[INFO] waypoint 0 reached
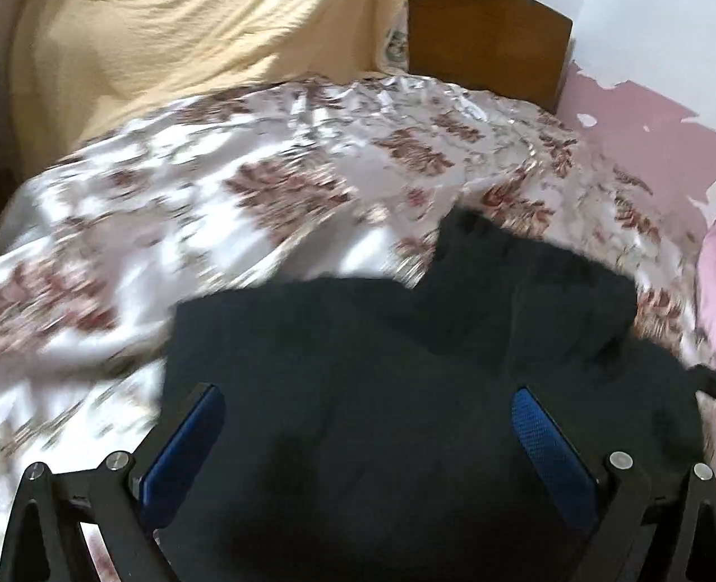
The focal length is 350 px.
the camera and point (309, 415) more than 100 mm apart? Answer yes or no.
Yes.
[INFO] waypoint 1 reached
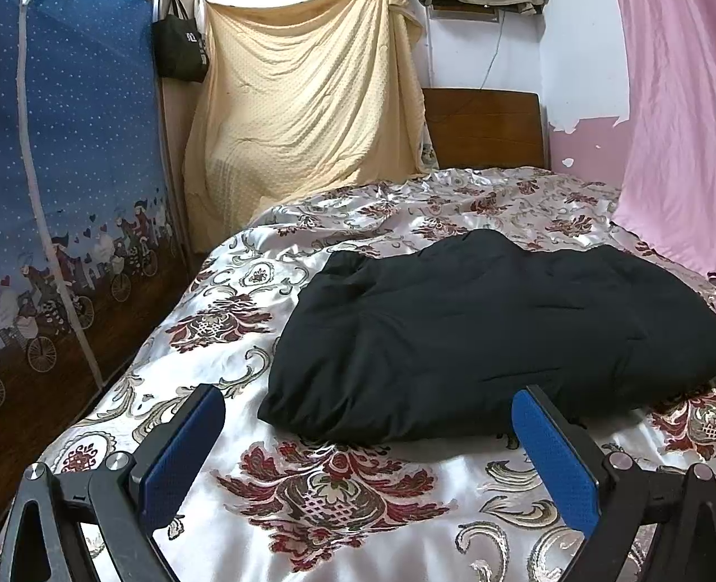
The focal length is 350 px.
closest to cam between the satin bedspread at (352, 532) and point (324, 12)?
satin bedspread at (352, 532)
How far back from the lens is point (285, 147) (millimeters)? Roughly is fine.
1400
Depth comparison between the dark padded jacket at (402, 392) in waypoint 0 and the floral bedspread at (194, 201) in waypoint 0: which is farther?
floral bedspread
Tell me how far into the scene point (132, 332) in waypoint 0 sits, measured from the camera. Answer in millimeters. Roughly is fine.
209
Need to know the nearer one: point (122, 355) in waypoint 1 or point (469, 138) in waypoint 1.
point (122, 355) in waypoint 1
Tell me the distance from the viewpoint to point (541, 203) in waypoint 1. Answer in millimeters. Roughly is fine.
1052
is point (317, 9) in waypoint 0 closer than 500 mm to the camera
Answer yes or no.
No.
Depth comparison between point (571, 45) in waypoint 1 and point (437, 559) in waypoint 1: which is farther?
point (571, 45) in waypoint 1
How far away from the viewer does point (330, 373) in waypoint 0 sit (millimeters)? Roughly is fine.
208
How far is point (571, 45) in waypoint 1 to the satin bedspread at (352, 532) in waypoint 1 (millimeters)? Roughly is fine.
2088
